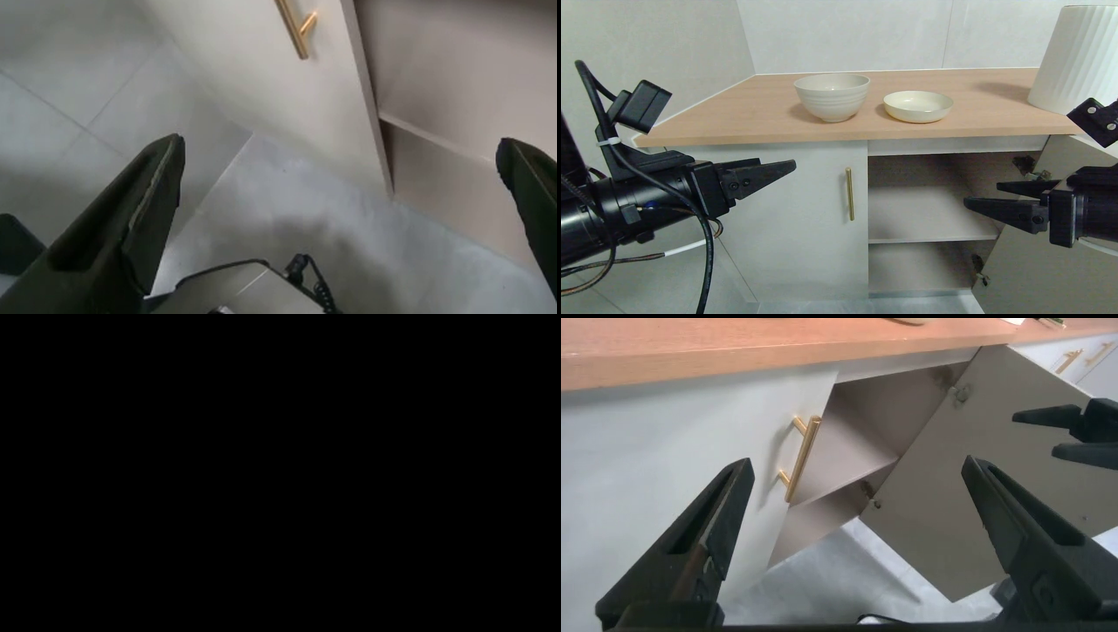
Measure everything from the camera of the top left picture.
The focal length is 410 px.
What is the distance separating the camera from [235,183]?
103.3cm

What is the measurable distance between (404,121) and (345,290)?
0.488m

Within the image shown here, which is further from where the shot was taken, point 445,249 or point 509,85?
point 445,249

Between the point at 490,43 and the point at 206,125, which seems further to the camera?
the point at 206,125

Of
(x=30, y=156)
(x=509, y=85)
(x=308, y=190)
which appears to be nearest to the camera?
(x=509, y=85)

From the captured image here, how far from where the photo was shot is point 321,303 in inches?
27.74

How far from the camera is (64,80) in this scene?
613 millimetres

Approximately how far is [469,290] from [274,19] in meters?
0.667

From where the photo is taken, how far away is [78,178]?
76.9cm

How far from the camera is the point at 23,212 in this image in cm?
72.7

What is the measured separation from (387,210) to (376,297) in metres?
0.182

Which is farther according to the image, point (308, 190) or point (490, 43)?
point (308, 190)

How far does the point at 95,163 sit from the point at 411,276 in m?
0.650

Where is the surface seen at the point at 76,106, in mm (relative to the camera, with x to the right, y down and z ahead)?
(-316, -81, 665)

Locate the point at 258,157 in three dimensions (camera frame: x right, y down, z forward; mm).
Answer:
(-47, 0, 1031)

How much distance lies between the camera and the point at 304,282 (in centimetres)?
75.6

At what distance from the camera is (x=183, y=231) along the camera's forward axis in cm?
105.2

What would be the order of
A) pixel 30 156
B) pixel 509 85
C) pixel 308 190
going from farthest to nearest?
pixel 308 190 → pixel 30 156 → pixel 509 85

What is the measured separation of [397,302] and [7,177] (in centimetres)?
72.9

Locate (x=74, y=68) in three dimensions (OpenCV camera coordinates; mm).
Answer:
(-292, -128, 607)

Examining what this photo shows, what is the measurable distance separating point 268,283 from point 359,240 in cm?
25.2

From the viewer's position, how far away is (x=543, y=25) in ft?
1.525

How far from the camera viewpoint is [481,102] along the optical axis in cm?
45.8
